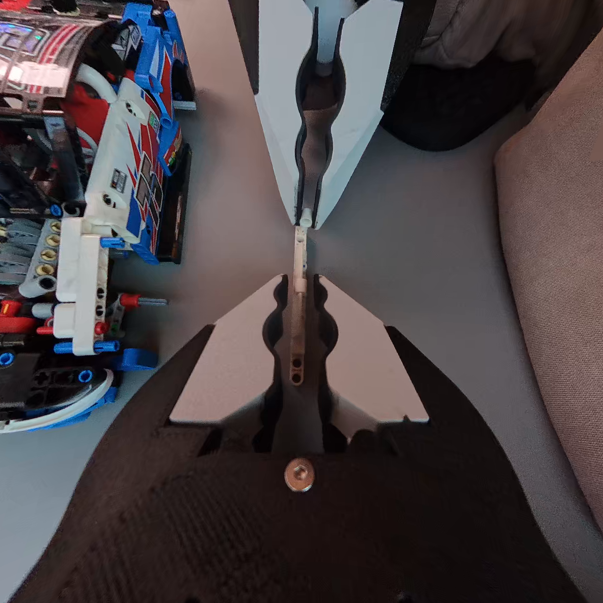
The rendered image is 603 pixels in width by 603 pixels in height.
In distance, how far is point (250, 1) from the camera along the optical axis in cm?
11.2

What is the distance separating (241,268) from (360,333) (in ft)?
0.331

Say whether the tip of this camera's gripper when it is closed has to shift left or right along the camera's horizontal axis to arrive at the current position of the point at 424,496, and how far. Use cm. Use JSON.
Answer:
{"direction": "right", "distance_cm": 2.3}

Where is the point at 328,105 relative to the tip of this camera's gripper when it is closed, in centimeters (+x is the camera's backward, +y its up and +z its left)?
(-3.4, 13.0, -2.0)

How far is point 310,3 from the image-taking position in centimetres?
12.6

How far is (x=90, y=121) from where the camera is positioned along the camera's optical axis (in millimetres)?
142

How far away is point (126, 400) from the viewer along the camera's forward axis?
13.3 cm

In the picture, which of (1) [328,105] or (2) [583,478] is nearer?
(2) [583,478]

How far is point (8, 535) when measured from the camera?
111 millimetres

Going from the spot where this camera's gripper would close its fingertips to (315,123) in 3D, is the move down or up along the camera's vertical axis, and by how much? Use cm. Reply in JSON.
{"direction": "up", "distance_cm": 13.8}

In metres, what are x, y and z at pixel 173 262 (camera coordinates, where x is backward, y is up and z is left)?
(-0.159, 0.024, 0.080)

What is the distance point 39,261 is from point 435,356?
0.707 ft

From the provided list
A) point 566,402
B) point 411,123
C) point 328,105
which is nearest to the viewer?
point 566,402

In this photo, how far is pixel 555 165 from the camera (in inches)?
6.27

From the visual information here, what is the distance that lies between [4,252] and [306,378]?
6.28 inches

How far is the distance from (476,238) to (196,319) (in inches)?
8.16

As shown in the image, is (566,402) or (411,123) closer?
(566,402)

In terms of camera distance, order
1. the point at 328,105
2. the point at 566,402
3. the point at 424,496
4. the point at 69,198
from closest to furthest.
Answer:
1. the point at 424,496
2. the point at 69,198
3. the point at 566,402
4. the point at 328,105

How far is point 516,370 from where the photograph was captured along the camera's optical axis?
159 millimetres

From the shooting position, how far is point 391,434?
0.202ft

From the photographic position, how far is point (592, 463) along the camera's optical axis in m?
0.132

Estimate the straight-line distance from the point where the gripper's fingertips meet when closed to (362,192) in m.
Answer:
0.095

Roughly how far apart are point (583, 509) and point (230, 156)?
0.310m

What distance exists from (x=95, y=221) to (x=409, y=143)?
235 millimetres

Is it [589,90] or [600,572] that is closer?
[600,572]

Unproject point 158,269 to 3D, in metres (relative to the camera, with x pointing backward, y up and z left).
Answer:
(-0.159, 0.020, 0.090)

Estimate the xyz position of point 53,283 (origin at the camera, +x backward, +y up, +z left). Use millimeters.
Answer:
(-116, 8, 113)
